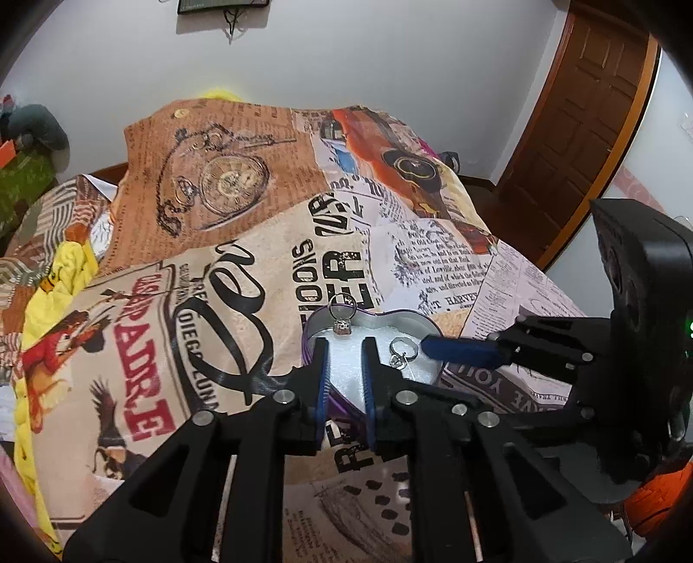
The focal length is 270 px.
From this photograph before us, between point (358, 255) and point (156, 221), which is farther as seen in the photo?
point (156, 221)

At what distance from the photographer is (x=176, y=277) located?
28.2 cm

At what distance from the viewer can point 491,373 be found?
0.648 ft

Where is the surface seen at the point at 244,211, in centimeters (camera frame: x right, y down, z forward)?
(-16.4, -10.7, 39.5)

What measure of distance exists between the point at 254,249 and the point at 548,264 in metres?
1.33

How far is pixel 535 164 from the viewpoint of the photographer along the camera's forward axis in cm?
149.9

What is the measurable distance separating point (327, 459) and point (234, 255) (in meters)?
0.21

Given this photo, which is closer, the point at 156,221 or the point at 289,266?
the point at 289,266

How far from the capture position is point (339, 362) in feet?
0.56

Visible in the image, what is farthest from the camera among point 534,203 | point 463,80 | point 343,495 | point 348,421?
point 534,203

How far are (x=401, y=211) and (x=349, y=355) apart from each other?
0.29 metres

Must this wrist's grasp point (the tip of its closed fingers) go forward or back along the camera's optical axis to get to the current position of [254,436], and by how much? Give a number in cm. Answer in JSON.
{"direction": "back", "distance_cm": 7.0}

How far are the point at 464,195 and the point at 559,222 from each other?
4.717ft

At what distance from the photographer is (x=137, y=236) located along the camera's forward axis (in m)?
0.34

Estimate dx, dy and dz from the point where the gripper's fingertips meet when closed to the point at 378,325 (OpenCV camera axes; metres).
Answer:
(0.024, 0.000, 0.068)

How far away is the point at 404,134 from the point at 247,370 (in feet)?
2.29

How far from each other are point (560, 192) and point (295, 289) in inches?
79.17

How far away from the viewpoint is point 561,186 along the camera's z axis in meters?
1.33

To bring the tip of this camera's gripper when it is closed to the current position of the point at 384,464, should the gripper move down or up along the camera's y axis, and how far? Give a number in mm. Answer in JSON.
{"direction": "down", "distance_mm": 82}

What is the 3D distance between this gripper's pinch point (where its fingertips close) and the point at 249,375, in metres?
0.10

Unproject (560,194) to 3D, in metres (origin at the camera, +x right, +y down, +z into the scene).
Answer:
(1.499, -0.592, 1.354)

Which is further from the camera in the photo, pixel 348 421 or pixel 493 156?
pixel 493 156

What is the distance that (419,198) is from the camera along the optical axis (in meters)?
0.57

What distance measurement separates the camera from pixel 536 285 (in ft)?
0.97

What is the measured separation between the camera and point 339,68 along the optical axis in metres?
1.02

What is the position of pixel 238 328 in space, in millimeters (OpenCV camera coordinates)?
(-93, 43, 213)

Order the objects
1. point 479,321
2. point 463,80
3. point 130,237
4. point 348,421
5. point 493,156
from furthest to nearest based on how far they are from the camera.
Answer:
point 493,156 → point 463,80 → point 130,237 → point 479,321 → point 348,421
